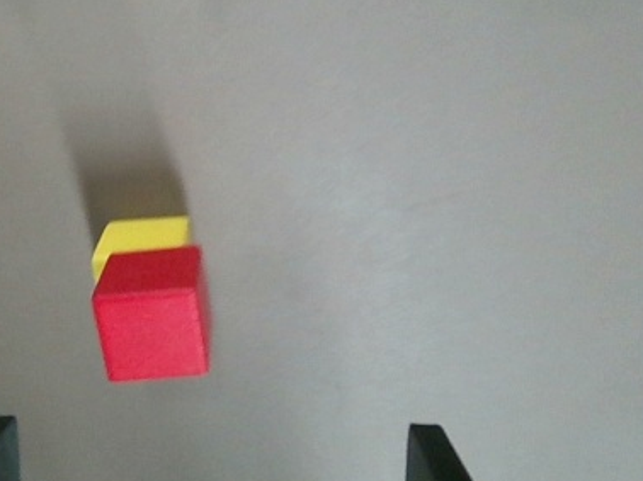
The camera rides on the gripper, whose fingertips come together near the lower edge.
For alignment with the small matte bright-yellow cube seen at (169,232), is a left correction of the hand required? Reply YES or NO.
YES
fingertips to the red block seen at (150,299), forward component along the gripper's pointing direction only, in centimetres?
14.6 cm
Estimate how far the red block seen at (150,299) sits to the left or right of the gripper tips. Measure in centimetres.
3.9 cm to the left
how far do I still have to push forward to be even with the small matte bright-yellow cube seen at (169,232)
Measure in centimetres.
21.9 cm
